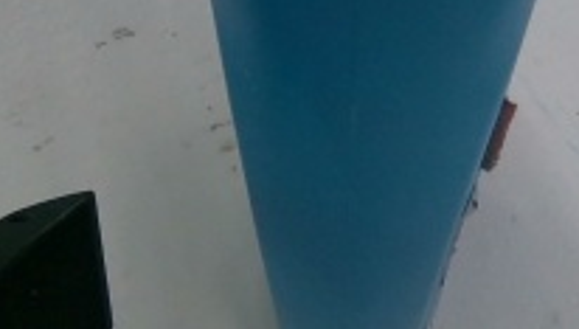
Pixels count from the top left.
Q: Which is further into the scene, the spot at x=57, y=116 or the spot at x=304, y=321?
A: I'd go with the spot at x=57, y=116.
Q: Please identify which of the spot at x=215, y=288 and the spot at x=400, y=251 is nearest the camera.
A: The spot at x=400, y=251 is closer.
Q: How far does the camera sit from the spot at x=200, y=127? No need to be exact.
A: Roughly 23 cm.
